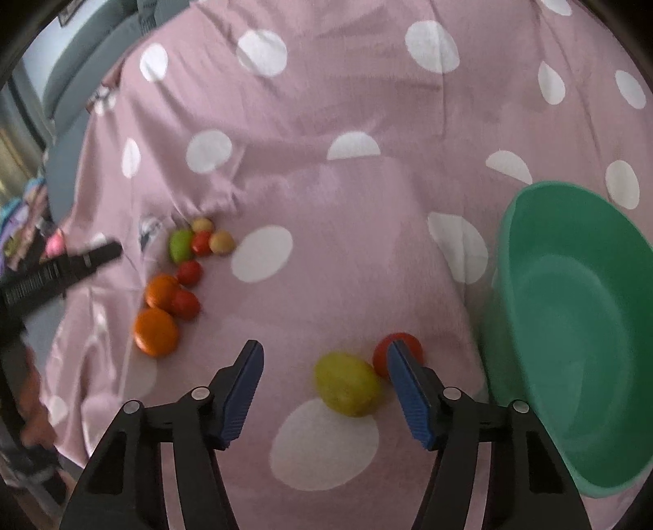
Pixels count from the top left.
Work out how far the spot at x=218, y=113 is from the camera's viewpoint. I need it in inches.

Approx. 10.7 in.

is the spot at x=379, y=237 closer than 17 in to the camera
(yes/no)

Yes.

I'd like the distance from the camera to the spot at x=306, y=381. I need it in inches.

Approx. 6.6 in.

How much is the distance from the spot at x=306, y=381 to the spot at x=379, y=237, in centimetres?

Approx. 13.3 cm.

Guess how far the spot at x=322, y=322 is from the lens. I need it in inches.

Approx. 7.5 in.

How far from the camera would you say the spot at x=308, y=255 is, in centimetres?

Approx. 23.2 cm.

